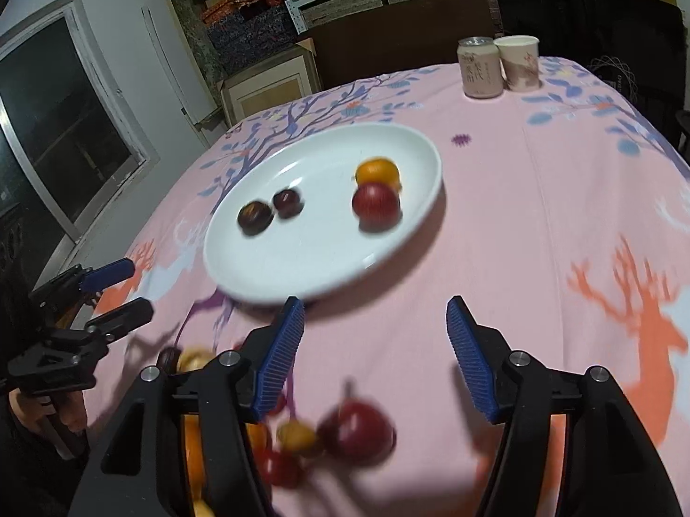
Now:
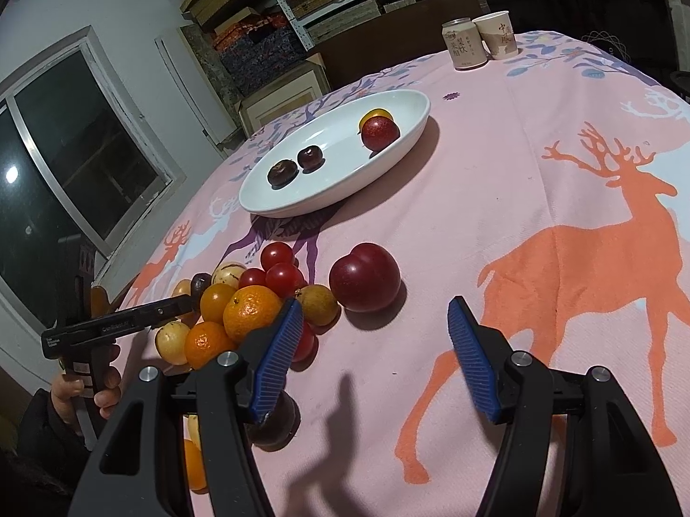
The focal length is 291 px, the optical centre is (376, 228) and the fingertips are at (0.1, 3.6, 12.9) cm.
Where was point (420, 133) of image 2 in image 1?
[425, 218]
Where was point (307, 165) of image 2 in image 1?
[283, 210]
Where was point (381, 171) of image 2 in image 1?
[374, 268]
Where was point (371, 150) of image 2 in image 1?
[361, 223]
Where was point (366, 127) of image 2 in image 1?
[360, 195]
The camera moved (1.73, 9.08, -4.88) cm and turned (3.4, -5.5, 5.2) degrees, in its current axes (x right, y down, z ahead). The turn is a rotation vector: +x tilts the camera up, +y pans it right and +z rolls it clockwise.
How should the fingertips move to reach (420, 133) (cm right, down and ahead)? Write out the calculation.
Match in image 1: (425, 218)
Lens distortion: small
With the camera's turn undone = (425, 218) rotated by (-3.4, 5.5, -5.2) degrees = (454, 229)
Parallax in y = 229 - 133 = 96 px
Pixels from centre = 229 - 228 = 1 px
Depth = (focal length * move down - pixels from centre * move ahead) / parallax = (291 * 9.08 - 1 * (-4.88)) / 96 = (2642.28 - (-4.88)) / 96 = 2647.16 / 96 = 27.6 cm
Right of the camera ≈ 4.3 cm
Down from the camera ≈ -9.4 cm
Offset = (right, down, depth) - fingertips = (4.3, -9.4, 27.6) - (0.1, 3.6, 12.9) = (4.2, -13.0, 14.7) cm
Between the fingers? no
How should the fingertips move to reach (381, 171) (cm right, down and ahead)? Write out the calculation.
Match in image 1: (374, 268)
Lens distortion: small
With the camera's turn undone = (374, 268) rotated by (-3.4, 5.5, -5.2) degrees = (407, 285)
Parallax in y = 285 - 171 = 114 px
Pixels from centre = 285 - 228 = 57 px
Depth = (focal length * move down - pixels from centre * move ahead) / parallax = (291 * 9.08 - 57 * (-4.88)) / 114 = (2642.28 - (-278.16)) / 114 = 2920.44 / 114 = 25.6 cm
Right of the camera = (x - centre x) * depth / focal length = (381 - 376) * 25.6 / 291 = 0.4 cm
Down from the camera = (y - centre y) * depth / focal length = (171 - 228) * 25.6 / 291 = -5.0 cm
Offset = (right, down, depth) - fingertips = (0.4, -5.0, 25.6) - (0.1, 3.6, 12.9) = (0.3, -8.6, 12.7) cm
Between the fingers? no
